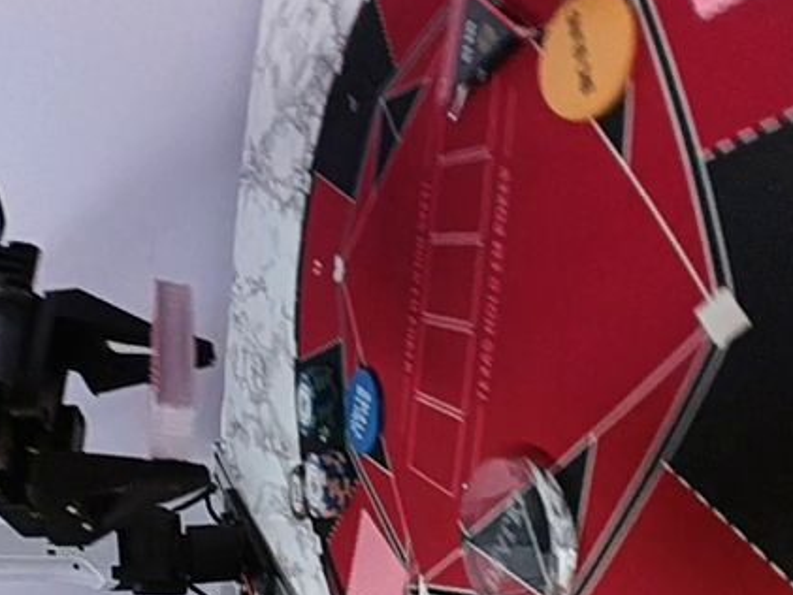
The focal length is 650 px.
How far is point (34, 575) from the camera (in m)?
0.510
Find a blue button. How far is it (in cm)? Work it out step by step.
Position in the image: (364, 400)
Edges: (363, 369), (363, 454)
Size in the image = 454 − 369 = 85 px
Actual size ≈ 4.7 cm
Depth = focal length × actual size ÷ size in the image = 650 × 4.7 ÷ 85 = 35.9 cm
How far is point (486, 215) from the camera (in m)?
0.259
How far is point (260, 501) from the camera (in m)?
0.610
